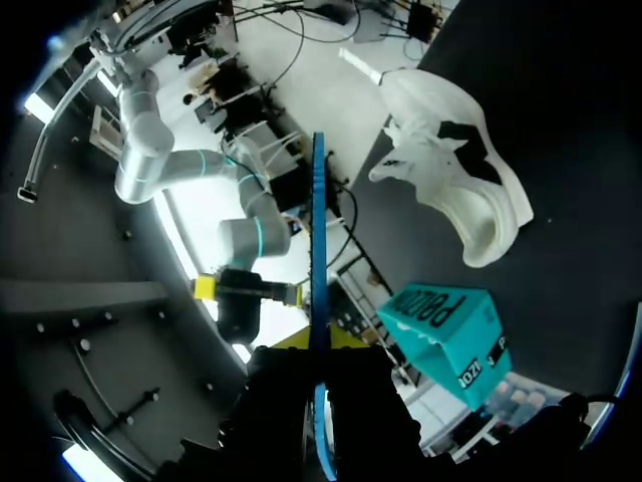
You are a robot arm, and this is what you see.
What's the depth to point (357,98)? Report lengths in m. ~1.35 m.
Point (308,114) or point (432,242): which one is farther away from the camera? Point (308,114).
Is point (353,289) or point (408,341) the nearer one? Point (408,341).
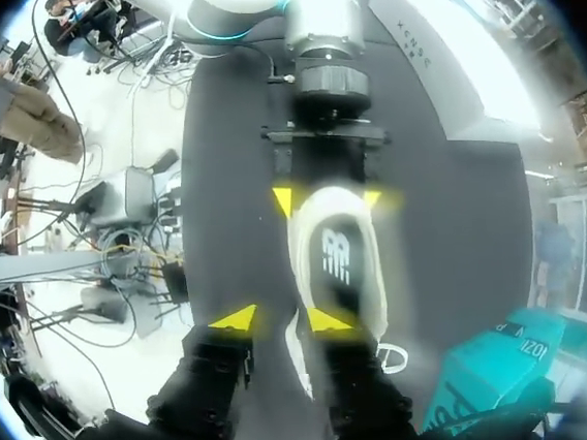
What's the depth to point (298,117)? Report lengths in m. ~0.22 m.
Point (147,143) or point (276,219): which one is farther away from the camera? Point (147,143).
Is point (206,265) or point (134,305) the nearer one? Point (206,265).
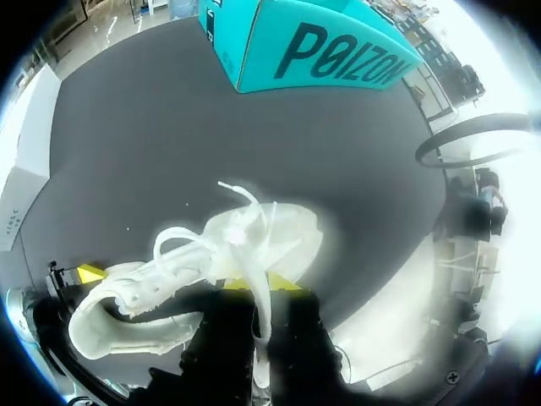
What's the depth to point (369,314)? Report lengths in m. ~0.27 m.
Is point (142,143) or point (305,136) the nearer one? Point (142,143).
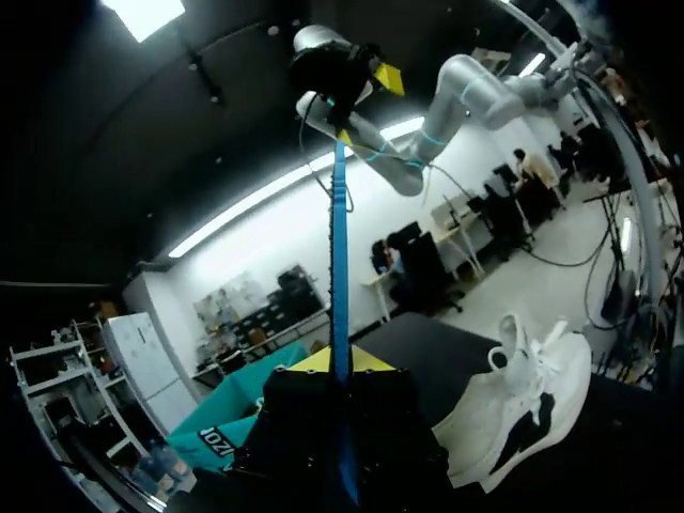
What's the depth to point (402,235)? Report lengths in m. ~2.19 m.
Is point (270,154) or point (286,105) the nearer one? Point (286,105).
